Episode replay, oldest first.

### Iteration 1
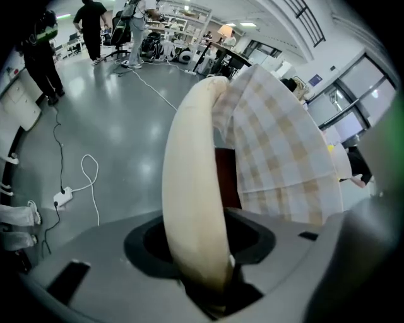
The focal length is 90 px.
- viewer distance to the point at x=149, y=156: 69.3 cm
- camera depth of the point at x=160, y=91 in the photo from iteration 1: 101.0 cm

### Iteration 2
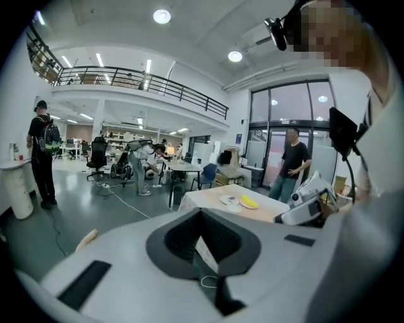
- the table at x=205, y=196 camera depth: 75.1 cm
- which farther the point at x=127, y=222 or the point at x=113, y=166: The point at x=113, y=166
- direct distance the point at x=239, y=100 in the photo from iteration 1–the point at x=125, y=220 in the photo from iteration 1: 89.8 cm
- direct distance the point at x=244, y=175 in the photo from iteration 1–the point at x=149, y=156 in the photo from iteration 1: 67.3 cm

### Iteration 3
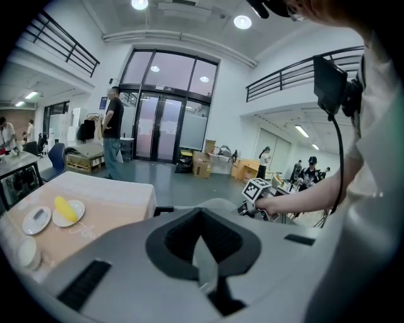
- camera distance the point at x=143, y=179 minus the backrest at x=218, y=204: 152.8 cm
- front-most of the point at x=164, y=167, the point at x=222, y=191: The point at x=222, y=191
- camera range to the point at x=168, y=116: 308.2 cm

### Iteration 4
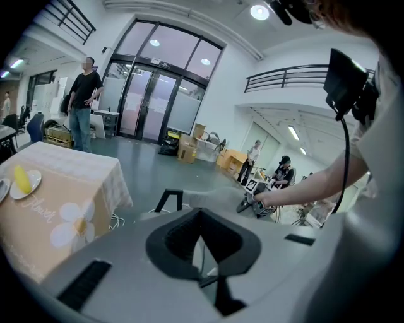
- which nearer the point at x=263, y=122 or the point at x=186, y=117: The point at x=186, y=117
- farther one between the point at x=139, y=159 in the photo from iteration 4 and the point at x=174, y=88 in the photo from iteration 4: The point at x=174, y=88 in the photo from iteration 4
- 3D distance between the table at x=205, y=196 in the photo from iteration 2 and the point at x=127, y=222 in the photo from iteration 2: 124.5 cm
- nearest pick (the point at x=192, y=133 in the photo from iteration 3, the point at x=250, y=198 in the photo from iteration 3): The point at x=250, y=198 in the photo from iteration 3
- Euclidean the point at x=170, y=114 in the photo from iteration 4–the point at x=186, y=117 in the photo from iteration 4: 55.4 cm
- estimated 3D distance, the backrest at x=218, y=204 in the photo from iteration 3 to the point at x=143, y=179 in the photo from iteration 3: 209.1 cm
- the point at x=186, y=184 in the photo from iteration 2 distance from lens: 284.5 cm
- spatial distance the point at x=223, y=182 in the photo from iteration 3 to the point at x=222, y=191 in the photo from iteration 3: 56.7 cm
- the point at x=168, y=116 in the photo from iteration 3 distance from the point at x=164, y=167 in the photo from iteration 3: 176.8 cm
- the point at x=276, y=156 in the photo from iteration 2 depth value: 305.8 cm
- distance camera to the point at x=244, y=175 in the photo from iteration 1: 32.2 cm
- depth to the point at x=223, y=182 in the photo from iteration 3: 277.0 cm
